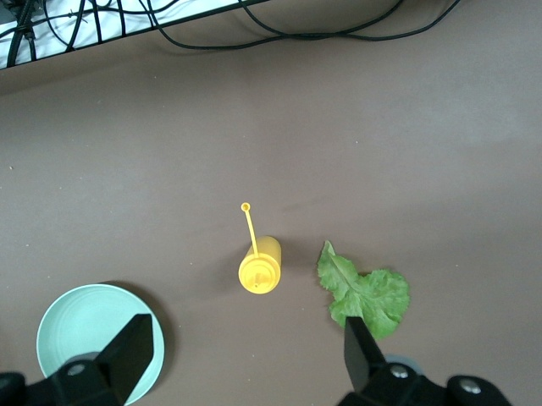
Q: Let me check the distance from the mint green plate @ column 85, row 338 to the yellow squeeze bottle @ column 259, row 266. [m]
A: 0.360
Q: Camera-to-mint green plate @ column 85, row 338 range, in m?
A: 0.519
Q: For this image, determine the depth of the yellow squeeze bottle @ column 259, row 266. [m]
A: 0.357
